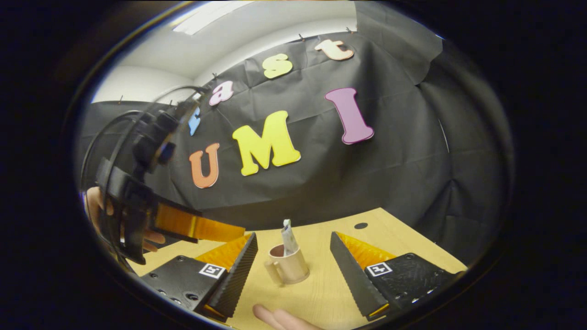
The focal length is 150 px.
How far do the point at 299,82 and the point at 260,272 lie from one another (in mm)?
990

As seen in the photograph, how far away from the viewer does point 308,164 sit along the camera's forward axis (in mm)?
660

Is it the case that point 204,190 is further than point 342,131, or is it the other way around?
point 204,190

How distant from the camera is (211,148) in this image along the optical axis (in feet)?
2.80

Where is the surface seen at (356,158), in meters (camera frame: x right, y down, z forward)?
(0.265, -0.051, 0.593)

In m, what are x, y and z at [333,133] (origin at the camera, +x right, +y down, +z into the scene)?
(0.168, -0.175, 0.605)

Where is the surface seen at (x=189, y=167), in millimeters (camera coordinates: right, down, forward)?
(-798, -19, 907)

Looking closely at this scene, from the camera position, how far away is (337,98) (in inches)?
22.08

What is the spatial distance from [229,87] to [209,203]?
951mm

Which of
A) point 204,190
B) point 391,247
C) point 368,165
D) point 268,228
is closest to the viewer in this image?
point 391,247

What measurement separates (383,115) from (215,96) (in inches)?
44.86

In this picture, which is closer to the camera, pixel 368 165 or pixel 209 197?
pixel 368 165

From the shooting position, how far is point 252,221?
0.75 metres

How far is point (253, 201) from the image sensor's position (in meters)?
0.74

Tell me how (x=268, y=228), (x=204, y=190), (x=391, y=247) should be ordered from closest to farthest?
(x=391, y=247)
(x=268, y=228)
(x=204, y=190)

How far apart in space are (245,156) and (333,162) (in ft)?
1.54

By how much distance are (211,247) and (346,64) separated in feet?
4.28

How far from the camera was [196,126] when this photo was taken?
933 millimetres

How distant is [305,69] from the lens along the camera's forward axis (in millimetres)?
682

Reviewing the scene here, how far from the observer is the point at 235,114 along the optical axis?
32.09 inches

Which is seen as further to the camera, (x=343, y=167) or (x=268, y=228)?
(x=268, y=228)

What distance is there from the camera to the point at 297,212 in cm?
70.0

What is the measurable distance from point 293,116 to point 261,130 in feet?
0.64
